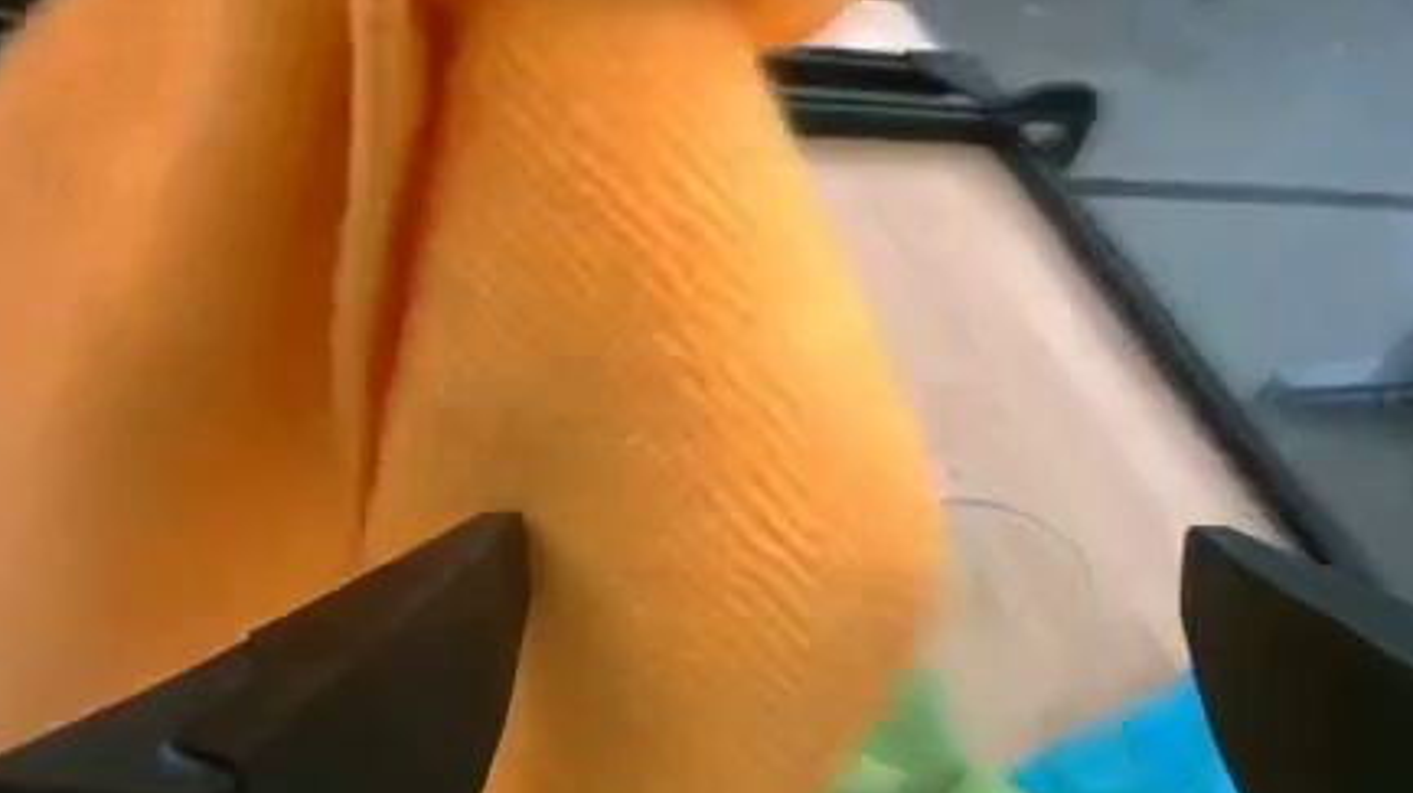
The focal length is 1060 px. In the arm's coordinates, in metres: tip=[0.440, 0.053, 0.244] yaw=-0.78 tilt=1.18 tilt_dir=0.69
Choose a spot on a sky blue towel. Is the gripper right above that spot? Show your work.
Sky blue towel: pixel (1130, 778)
Going straight down, the gripper lands at: (867, 554)
Error right in the picture ~ 0.177 m
Error up in the picture ~ 0.104 m (measured parallel to the ground, though from here the point appears below the landing spot)
Picture right, in the arm's axes = (cos(yaw), sin(yaw)) = (cos(-0.78), sin(-0.78)) = (0.711, -0.703)
Picture up, in the arm's axes = (-sin(yaw), cos(yaw)) = (0.703, 0.711)
Move = error right * picture right + error up * picture up = 0.177 * (0.711, -0.703) + 0.104 * (0.703, 0.711) = (0.199, -0.050) m
New position = tip + move = (0.440, 0.053) + (0.199, -0.050) = (0.639, 0.003) m
Length of the move = sqrt(0.199**2 + (-0.050)**2) = 0.205 m
Lined up (within 0.02 m)? 0.205 >= 0.02, so no
